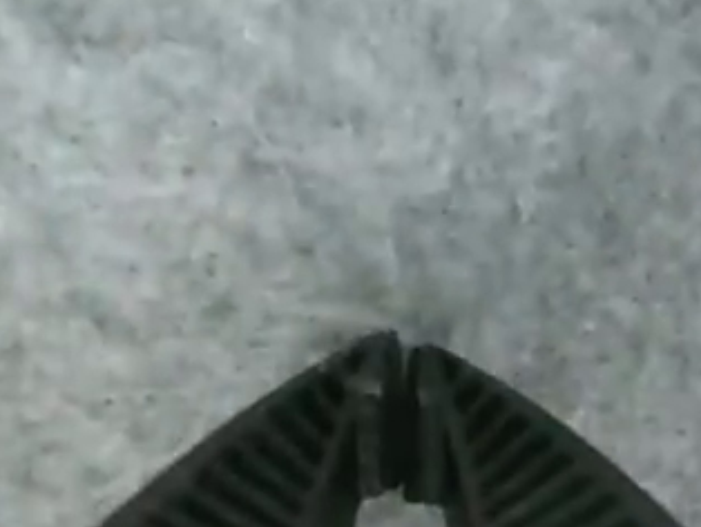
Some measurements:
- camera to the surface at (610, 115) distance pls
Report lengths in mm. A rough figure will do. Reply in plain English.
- From the viewpoint of this photo, the surface at (610, 115) is 115 millimeters away.
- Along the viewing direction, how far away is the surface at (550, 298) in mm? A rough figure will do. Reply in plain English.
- The estimated depth of the surface at (550, 298) from the camera is 121 millimeters.
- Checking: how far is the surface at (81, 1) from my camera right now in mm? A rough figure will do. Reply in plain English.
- The surface at (81, 1) lies at roughly 112 millimeters from the camera.
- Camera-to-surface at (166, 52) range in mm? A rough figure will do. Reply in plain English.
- The camera sees the surface at (166, 52) at a depth of 114 millimeters.
